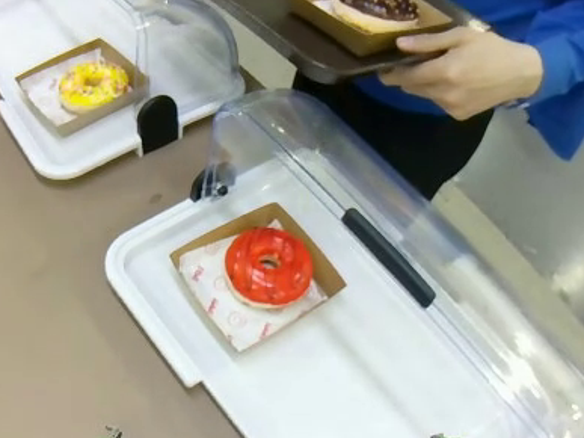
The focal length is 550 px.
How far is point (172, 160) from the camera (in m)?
0.657
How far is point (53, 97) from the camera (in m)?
0.667
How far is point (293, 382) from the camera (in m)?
0.537
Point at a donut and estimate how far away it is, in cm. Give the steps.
Pixel: (269, 268)
Opposite edges: (225, 268), (313, 268)
Size in pixels = 313 - 225 = 88 px
True size ≈ 9.1 cm
Distance from the camera = focal length × true size / size in pixels = 550 × 9.1 / 88 = 56.9 cm
